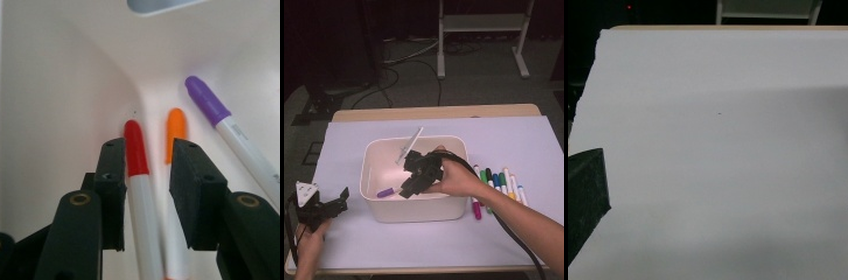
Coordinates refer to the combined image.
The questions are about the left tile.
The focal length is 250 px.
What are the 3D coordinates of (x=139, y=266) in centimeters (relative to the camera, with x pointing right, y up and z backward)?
(-0.1, -9.0, -17.9)

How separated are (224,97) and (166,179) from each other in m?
0.085

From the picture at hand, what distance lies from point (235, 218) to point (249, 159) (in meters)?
0.138

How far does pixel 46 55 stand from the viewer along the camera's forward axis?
0.115m

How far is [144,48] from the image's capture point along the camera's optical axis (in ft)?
0.588

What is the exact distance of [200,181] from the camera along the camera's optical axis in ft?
0.240

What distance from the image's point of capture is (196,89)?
0.211 metres

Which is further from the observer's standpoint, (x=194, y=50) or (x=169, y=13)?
(x=194, y=50)

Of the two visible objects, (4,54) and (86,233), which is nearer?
(86,233)

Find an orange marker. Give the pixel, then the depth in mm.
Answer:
(175,125), 206 mm

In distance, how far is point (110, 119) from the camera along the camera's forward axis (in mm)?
189

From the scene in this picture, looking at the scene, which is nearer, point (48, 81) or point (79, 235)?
point (79, 235)

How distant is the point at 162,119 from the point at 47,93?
4.90 inches

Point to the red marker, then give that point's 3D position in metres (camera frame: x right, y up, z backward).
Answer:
(137, 158), at (-0.003, -0.014, -0.197)

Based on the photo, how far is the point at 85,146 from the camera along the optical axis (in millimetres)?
142

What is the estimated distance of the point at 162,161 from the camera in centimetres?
21.0

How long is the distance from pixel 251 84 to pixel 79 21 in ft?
0.490

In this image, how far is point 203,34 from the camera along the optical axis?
0.178 m

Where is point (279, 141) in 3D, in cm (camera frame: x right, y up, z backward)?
(10.8, -0.1, -20.4)

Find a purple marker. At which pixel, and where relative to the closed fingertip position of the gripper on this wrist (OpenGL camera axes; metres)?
(244, 154), offset (0.075, -0.004, -0.080)
